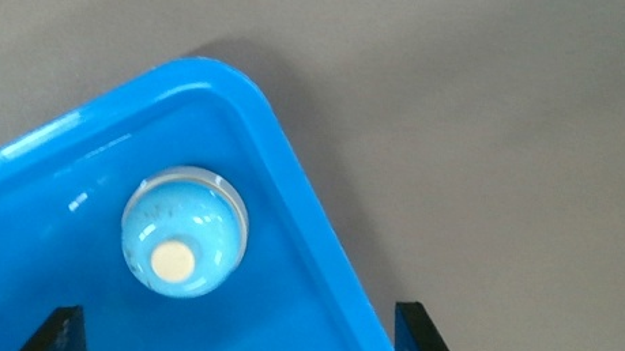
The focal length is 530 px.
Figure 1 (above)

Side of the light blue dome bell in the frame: left.
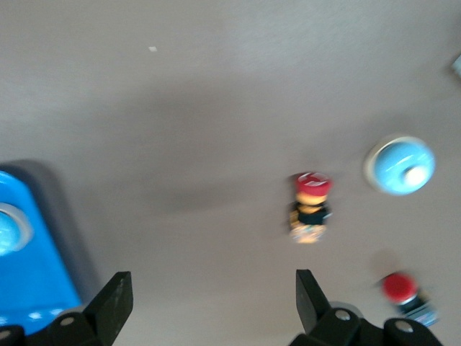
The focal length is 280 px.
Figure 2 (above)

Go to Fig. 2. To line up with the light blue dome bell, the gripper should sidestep right.
